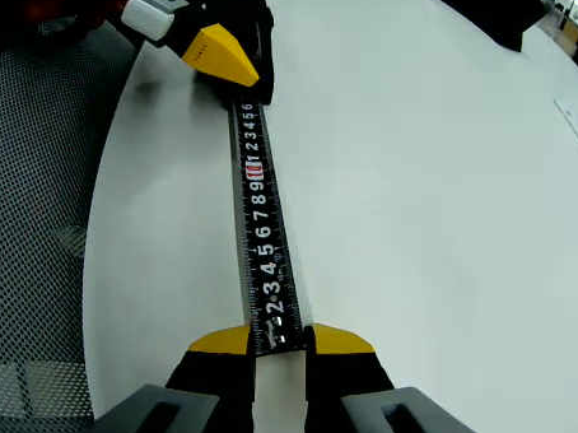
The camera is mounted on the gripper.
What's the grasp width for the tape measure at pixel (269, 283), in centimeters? 2.3 cm
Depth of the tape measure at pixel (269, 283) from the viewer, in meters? 0.118 m
